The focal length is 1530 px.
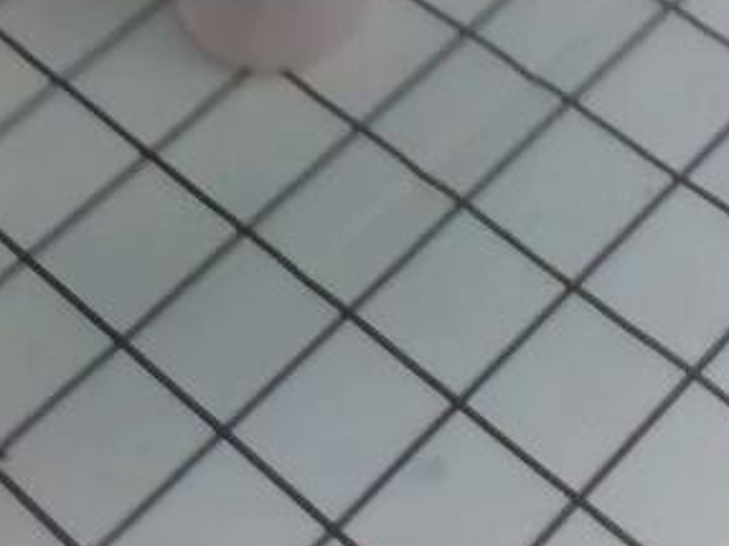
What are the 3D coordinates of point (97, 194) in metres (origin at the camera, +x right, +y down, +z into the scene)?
(-0.078, -0.023, 0.447)

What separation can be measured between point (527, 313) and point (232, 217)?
89mm

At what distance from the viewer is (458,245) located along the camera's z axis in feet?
1.444

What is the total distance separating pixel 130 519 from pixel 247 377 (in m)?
0.050

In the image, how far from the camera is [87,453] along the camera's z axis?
1.329 ft

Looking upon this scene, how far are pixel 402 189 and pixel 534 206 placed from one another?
38 mm

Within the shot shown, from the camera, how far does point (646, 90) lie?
0.469m

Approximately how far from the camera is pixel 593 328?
16.87 inches

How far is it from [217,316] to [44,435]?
0.058 metres

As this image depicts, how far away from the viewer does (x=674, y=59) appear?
1.559 feet

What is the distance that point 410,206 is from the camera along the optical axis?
0.447m

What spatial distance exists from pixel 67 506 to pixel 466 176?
150 millimetres

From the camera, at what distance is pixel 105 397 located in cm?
41.4

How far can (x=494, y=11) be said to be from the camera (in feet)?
1.586

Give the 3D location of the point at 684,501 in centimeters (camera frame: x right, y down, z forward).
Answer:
(8.2, 5.9, 40.4)

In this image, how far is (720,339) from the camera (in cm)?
42.8

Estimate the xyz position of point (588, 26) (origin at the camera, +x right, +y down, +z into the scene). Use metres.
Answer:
(0.069, -0.077, 0.481)

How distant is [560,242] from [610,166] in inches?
1.23
